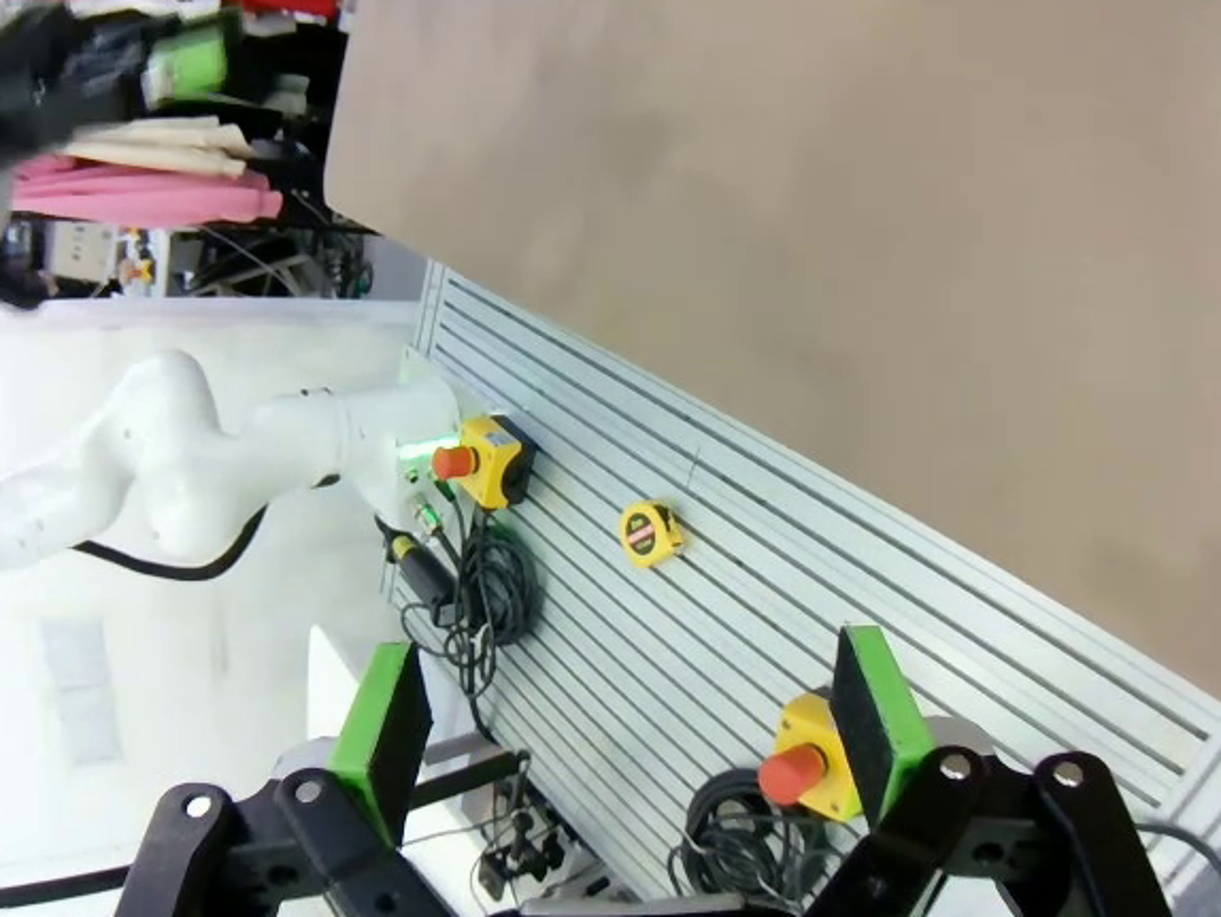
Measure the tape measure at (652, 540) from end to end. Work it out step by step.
Physical size ≈ 5.8 cm
Edge pixels: (635, 506), (663, 561)
Size in the image = √((663 − 635)² + (561 − 506)²) = 62 px
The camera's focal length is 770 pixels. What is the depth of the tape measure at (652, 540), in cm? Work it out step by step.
Distance from the camera = focal length × physical size ÷ size in the image = 770 × 5.8 ÷ 62 = 72.0 cm
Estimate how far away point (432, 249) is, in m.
0.725
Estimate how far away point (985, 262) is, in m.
0.346
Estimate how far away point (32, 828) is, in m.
1.805
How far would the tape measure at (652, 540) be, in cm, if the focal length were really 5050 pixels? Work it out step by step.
Distance from the camera = focal length × physical size ÷ size in the image = 5050 × 5.8 ÷ 62 = 472.4 cm
